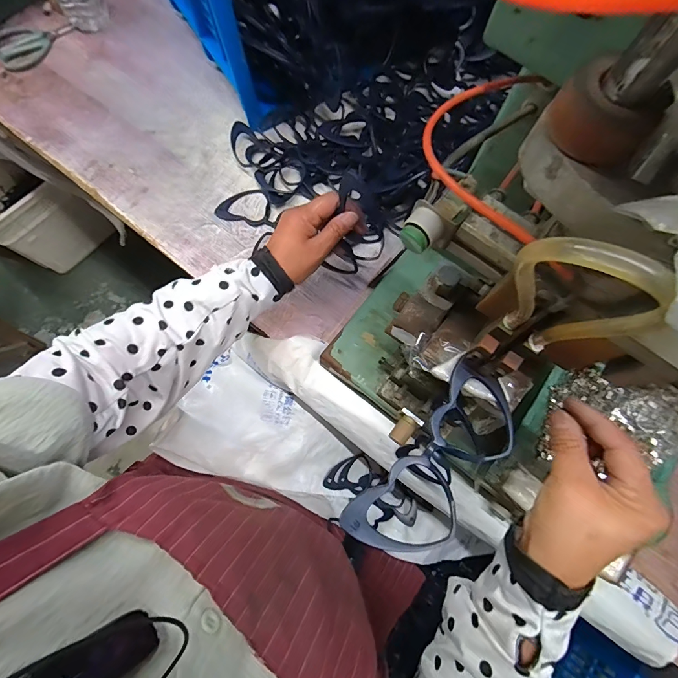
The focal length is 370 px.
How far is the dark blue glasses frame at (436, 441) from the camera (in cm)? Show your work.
Edges: (496, 378), (368, 545)
Real size ≈ 14.2 cm
Size in pixels = √((496 - 368)² + (545 - 378)²) = 210 px
Distance from the camera = focal length × real size / size in pixels = 370 × 14.2 / 210 = 25.0 cm
